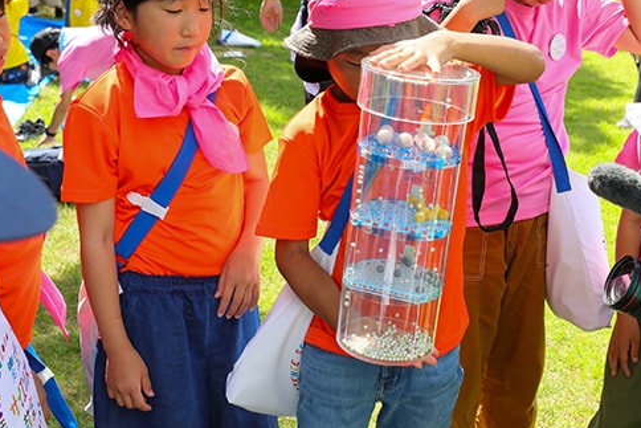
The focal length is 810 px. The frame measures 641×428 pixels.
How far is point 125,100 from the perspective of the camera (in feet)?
7.17

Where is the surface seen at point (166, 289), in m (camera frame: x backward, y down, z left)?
(-2.31, 0.21, 0.42)

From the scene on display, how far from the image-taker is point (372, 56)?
1725mm

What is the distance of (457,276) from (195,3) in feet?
3.33

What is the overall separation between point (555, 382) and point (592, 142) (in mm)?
3626

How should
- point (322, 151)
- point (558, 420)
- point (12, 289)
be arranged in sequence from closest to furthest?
point (322, 151), point (12, 289), point (558, 420)

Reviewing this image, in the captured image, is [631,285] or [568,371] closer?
[631,285]

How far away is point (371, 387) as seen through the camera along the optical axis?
2.04 meters

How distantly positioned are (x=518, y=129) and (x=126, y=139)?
3.86 ft

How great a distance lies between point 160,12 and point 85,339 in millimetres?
980

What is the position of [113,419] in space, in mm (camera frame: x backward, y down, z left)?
(-2375, 577, 579)

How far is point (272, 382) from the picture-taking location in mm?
2111

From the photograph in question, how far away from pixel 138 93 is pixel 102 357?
2.50 feet

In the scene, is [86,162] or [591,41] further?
[591,41]

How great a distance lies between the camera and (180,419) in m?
2.36

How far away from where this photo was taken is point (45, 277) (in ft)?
8.97

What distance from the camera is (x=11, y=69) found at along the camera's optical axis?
7.56 metres

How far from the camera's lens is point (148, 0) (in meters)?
2.18

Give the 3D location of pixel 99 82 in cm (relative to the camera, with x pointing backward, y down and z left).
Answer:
(-221, -35, 59)

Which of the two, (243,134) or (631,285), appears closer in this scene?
(631,285)

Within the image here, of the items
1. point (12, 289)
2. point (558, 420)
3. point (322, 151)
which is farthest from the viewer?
point (558, 420)

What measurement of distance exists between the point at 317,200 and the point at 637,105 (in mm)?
815

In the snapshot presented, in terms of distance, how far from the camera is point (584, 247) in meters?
2.52
